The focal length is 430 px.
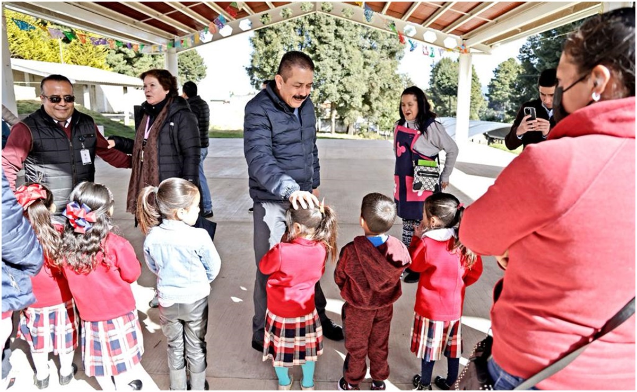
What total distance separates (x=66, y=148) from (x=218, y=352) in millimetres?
1612

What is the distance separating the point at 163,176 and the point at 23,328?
3.80 ft

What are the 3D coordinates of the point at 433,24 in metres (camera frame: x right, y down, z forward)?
(2.44, -3.65, 9.05)

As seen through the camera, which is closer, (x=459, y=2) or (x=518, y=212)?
(x=518, y=212)

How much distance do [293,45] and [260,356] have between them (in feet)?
74.7

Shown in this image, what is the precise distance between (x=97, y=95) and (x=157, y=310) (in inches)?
1305

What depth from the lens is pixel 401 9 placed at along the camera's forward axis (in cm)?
848

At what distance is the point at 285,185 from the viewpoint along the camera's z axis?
2107 millimetres

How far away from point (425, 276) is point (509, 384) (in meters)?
1.08

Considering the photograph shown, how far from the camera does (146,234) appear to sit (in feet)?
6.97

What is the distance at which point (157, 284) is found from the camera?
2023mm

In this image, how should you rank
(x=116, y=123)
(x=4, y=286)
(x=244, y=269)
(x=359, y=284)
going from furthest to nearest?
(x=116, y=123), (x=244, y=269), (x=359, y=284), (x=4, y=286)

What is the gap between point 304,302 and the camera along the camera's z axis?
2.08 meters

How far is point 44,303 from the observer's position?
2.11 m

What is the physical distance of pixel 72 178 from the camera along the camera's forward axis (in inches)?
108

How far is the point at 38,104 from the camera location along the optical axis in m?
20.6

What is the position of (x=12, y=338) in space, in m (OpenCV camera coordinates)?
(-1.90, 0.89, 2.65)

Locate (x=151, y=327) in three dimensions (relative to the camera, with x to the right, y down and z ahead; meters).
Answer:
(-1.09, 0.86, 2.78)

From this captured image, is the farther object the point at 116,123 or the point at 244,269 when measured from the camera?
the point at 116,123

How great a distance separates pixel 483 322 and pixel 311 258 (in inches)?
59.7

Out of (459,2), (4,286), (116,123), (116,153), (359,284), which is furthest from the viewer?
(116,123)

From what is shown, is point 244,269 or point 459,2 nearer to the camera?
point 244,269

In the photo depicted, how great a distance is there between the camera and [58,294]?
213 cm
